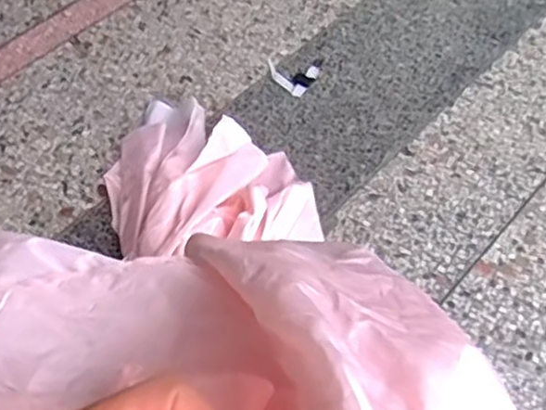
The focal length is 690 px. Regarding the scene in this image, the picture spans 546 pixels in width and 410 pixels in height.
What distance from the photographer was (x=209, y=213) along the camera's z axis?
877 mm

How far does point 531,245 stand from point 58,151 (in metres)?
0.72

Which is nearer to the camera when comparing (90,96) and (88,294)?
(88,294)

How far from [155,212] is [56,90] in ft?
1.13

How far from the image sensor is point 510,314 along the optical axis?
0.96m

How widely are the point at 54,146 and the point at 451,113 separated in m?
0.64

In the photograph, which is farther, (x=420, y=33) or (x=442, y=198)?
(x=420, y=33)

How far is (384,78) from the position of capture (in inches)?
45.76

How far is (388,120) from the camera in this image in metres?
1.11

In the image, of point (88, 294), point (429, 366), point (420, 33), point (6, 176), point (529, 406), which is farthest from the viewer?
point (420, 33)

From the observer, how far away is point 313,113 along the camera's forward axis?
3.649ft

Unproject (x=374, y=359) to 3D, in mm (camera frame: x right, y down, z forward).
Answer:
(48, 74, 331)

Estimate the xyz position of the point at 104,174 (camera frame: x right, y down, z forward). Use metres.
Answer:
(-0.252, -0.045, 1.016)

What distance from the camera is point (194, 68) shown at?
1.14 meters

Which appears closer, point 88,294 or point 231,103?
point 88,294

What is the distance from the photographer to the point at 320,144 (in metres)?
1.08

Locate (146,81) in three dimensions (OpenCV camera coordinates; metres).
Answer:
(-0.209, -0.203, 1.121)

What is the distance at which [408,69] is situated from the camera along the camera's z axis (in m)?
1.18

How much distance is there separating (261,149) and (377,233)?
21.7 centimetres

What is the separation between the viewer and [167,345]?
0.47 metres

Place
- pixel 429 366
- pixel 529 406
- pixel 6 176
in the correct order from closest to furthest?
pixel 429 366 < pixel 529 406 < pixel 6 176

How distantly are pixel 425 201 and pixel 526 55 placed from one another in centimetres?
37.4

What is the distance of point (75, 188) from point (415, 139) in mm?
533
